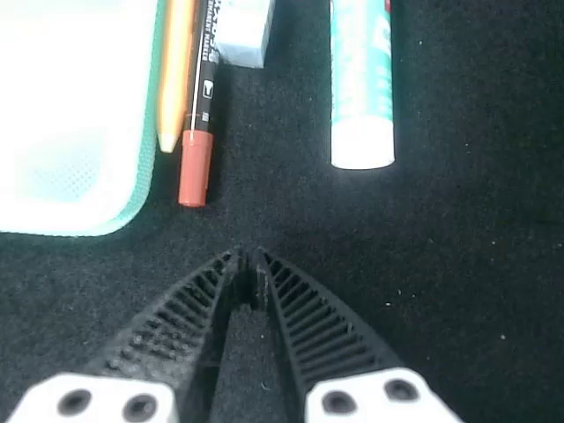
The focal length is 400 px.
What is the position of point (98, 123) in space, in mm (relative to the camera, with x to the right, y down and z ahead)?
(-68, -32, 154)

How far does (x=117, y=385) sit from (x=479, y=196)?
0.134m

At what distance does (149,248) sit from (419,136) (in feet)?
0.368

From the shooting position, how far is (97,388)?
0.074 meters

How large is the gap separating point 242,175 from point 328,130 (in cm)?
3.7

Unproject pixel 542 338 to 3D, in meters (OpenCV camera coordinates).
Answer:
(0.097, 0.049, 0.147)

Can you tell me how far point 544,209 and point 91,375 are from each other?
15.5cm

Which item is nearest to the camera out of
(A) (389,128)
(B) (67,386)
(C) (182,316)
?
(B) (67,386)

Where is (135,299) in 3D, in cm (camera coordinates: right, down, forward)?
(-5.5, 3.6, 15.5)

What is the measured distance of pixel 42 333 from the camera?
0.514 feet

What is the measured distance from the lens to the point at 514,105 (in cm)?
15.0

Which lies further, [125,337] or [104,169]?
[104,169]

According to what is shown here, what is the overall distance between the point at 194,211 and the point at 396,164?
0.079 m

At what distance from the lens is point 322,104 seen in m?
0.153

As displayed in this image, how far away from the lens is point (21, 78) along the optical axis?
0.155m

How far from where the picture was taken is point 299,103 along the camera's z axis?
15.4cm

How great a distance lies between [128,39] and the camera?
138 millimetres

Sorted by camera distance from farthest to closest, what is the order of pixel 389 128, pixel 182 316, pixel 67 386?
pixel 389 128 → pixel 182 316 → pixel 67 386

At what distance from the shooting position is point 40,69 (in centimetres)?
15.5

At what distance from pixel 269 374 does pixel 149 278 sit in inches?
2.32

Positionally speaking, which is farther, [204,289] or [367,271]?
[367,271]

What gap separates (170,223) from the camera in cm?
15.5

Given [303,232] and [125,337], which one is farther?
[303,232]
